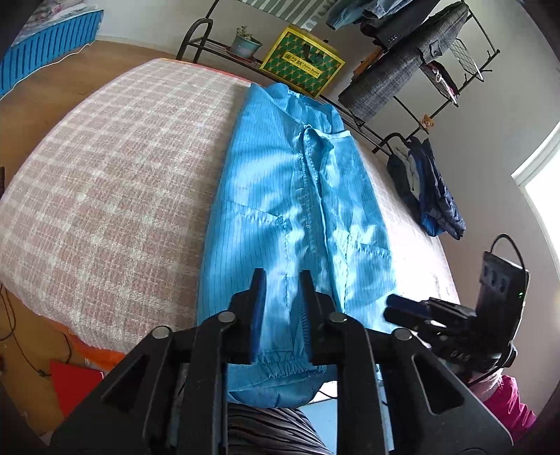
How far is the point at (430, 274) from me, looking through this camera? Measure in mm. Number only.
464
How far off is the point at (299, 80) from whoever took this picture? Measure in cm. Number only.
90.2
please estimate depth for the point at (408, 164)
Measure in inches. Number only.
24.9
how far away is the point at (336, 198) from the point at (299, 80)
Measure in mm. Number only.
867
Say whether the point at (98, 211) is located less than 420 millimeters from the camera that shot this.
yes
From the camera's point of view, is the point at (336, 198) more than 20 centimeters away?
yes
